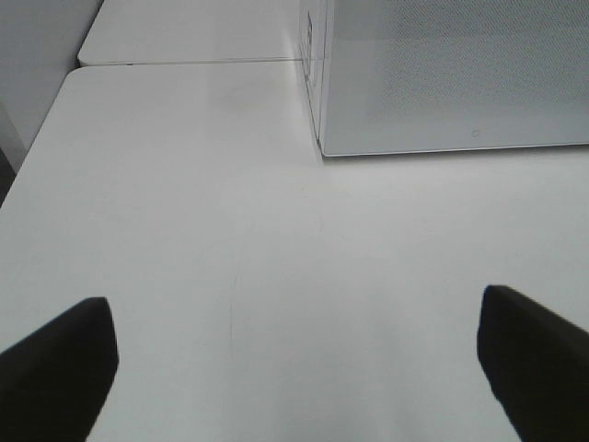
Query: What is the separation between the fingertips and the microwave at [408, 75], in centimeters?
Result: 39.9 centimeters
